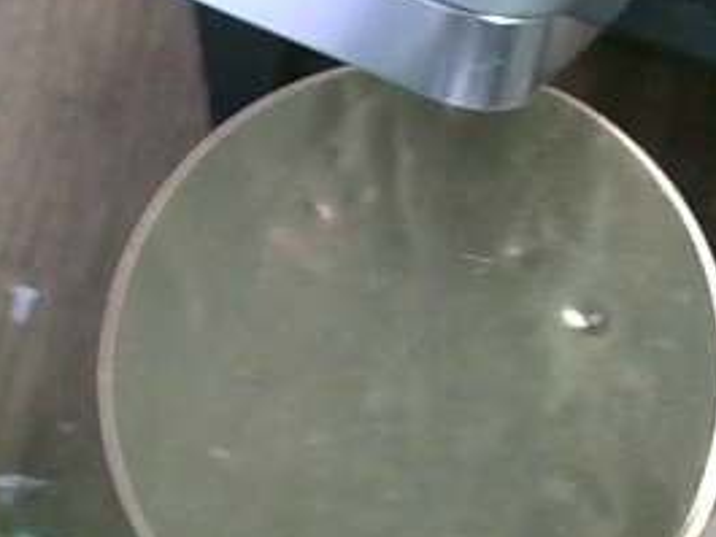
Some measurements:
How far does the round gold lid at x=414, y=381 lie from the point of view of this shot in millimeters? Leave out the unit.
138

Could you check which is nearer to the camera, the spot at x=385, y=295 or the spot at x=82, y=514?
spot at x=385, y=295

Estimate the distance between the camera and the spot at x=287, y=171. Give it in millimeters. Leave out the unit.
146

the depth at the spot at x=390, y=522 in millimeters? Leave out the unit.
135

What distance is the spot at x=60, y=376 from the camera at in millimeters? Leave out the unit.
215

